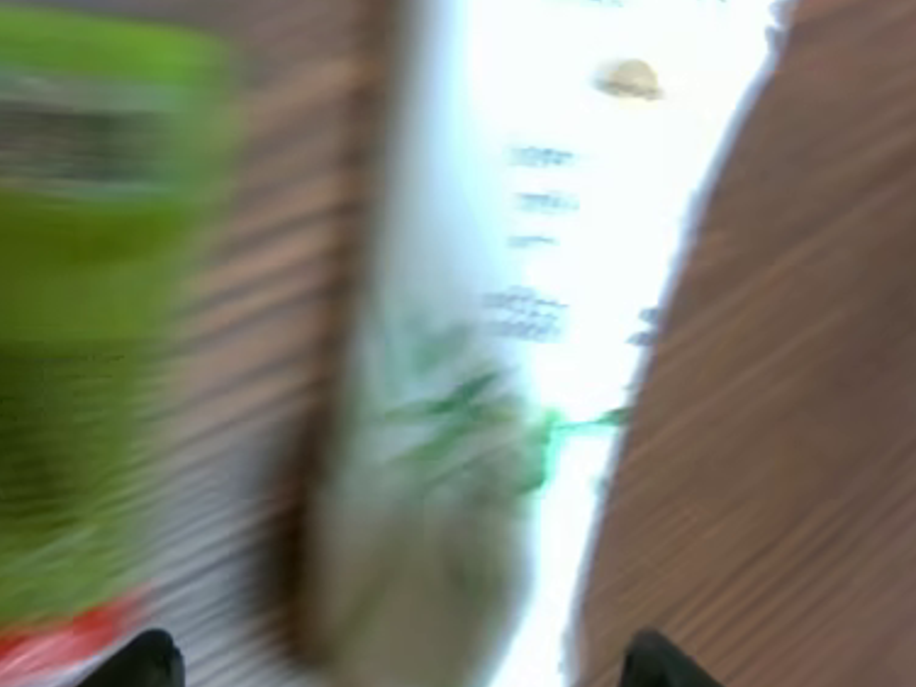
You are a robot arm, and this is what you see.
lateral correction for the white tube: Right
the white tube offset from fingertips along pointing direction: 2.0 inches
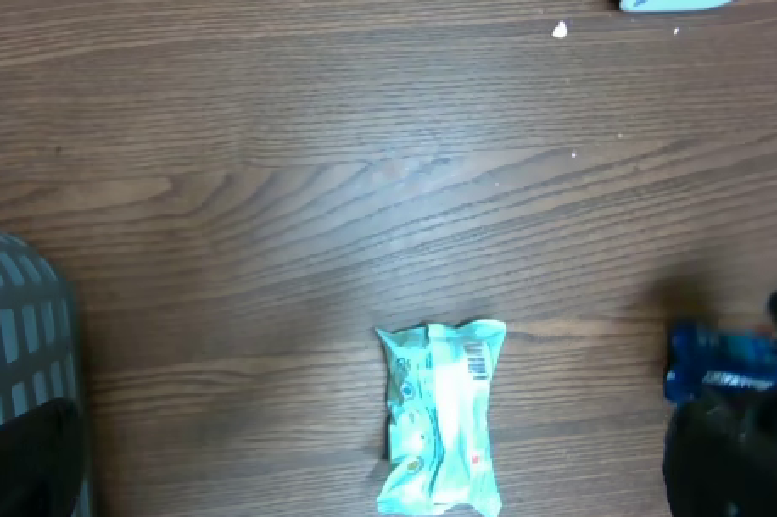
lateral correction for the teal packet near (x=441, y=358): Right
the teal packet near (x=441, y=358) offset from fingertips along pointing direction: 8.4 inches
